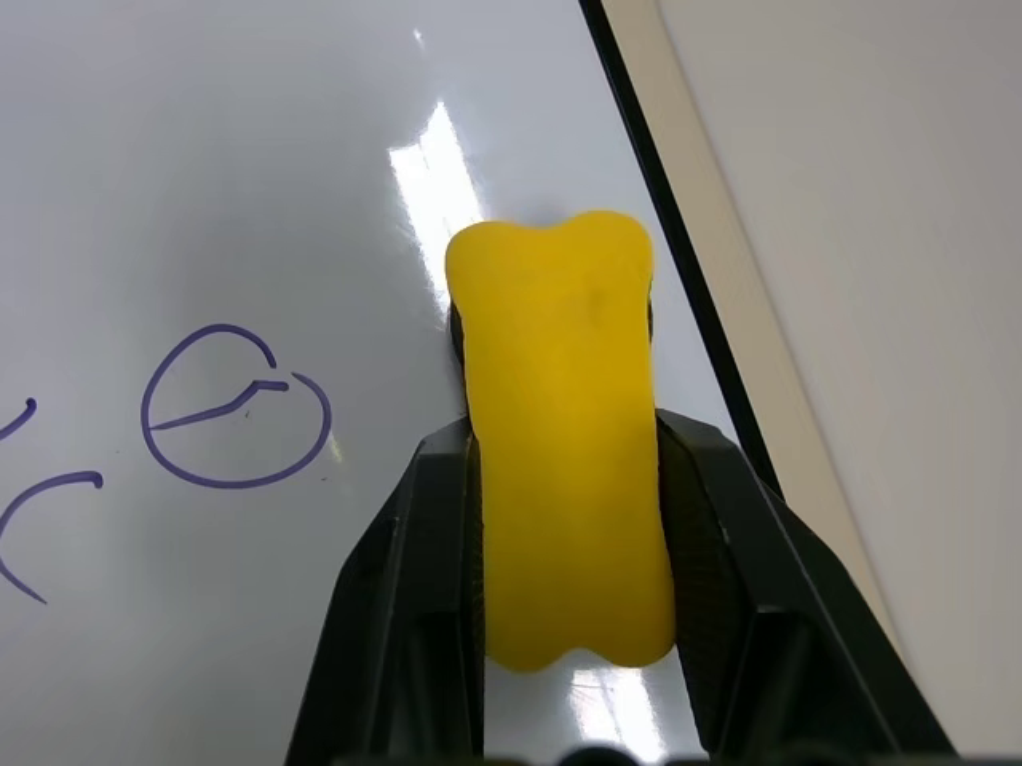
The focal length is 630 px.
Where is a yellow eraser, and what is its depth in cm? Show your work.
Location: (562, 431)
Endpoints: (546, 227), (574, 649)
Span in pixels = √((574 − 546)² + (649 − 227)²) = 423 px
Physical span ≈ 6.2 cm
Distance from the camera = focal length × physical span / span in pixels = 630 × 6.2 / 423 = 9.2 cm
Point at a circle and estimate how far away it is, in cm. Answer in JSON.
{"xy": [237, 406], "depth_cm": 11.9}
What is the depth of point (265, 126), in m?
0.13
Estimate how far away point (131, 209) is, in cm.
12.1
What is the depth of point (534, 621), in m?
0.08
